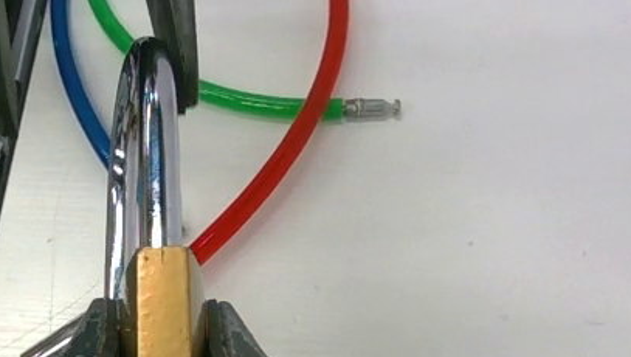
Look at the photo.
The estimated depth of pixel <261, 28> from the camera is 17.7in.
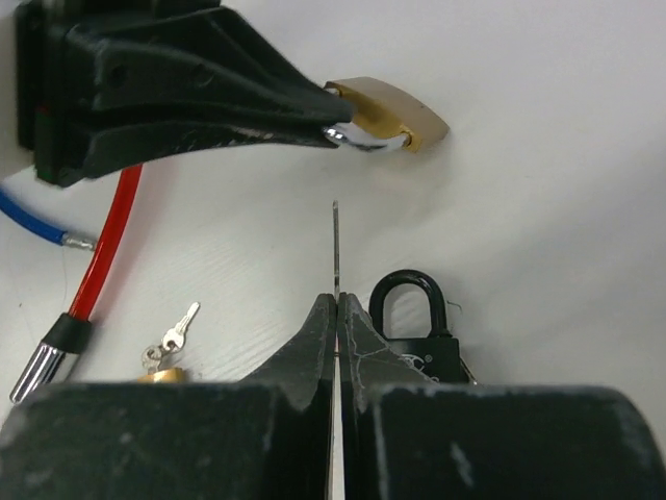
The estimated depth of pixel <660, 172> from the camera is 9.5in.
